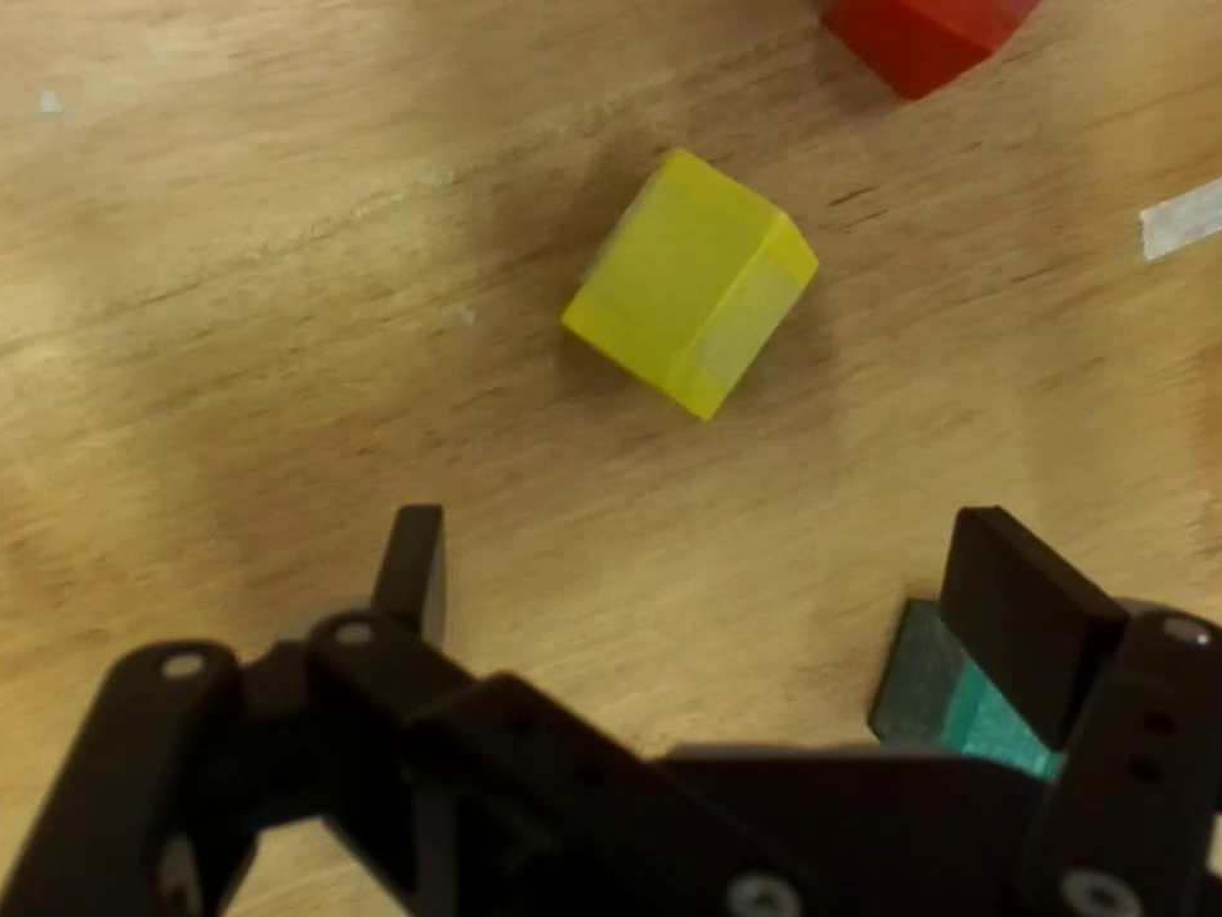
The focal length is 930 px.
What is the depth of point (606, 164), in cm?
20.4
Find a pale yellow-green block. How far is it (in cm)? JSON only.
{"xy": [705, 263], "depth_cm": 16.7}
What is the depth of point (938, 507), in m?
0.244
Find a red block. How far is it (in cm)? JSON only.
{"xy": [920, 40], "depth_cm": 18.2}
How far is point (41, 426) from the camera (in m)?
0.197
